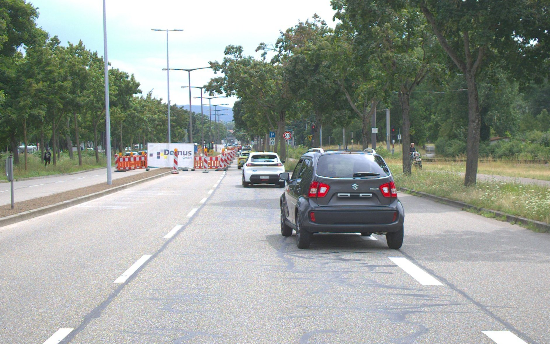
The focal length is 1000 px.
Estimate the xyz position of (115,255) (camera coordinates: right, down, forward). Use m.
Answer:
(-2.31, 1.20, 14.42)

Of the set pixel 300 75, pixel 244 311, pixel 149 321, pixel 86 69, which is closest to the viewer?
pixel 149 321

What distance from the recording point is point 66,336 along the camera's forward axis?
8159mm

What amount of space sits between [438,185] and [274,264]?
23.6 metres

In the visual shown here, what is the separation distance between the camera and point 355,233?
575 inches

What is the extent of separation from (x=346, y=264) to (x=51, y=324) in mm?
5676

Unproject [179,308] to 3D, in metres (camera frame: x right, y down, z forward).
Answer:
(-0.92, 1.31, 9.62)

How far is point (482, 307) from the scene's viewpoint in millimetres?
10017

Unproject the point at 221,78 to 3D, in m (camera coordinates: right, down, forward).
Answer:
(-4.28, -7.36, 78.97)

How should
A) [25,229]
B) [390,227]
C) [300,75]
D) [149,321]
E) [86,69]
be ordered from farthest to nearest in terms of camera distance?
[86,69]
[300,75]
[25,229]
[390,227]
[149,321]

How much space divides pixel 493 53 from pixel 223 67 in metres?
49.2

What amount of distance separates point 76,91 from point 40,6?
7.07 m

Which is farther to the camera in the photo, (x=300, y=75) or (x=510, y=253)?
(x=300, y=75)

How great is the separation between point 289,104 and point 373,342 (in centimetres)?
7099

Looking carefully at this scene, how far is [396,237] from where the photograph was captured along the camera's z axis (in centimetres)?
1476

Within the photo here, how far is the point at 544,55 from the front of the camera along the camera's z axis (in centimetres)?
3151

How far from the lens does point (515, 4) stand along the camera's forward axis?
2905 centimetres

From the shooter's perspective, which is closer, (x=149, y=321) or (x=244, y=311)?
(x=149, y=321)

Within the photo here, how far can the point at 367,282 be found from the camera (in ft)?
38.3

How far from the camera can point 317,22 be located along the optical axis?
219 ft

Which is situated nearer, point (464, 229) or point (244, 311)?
point (244, 311)

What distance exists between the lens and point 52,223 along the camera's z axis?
2056 centimetres

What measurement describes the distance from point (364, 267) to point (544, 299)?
10.0ft
